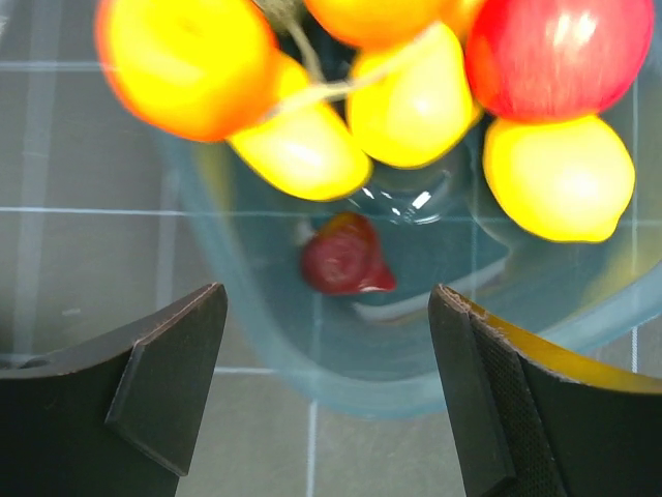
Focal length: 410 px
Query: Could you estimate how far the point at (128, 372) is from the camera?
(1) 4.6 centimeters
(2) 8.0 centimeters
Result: (2)
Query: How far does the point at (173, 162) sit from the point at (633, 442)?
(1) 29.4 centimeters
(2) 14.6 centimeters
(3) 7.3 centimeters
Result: (1)
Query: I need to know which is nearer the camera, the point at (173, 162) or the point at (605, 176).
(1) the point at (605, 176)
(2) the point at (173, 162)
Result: (1)
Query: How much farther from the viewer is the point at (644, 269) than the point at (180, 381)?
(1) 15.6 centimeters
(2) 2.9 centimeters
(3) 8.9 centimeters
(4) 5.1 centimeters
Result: (1)
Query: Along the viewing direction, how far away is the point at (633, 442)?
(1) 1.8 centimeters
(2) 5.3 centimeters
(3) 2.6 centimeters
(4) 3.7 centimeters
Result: (2)
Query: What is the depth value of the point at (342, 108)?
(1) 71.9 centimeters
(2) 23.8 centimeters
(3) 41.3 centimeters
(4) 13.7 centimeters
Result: (2)
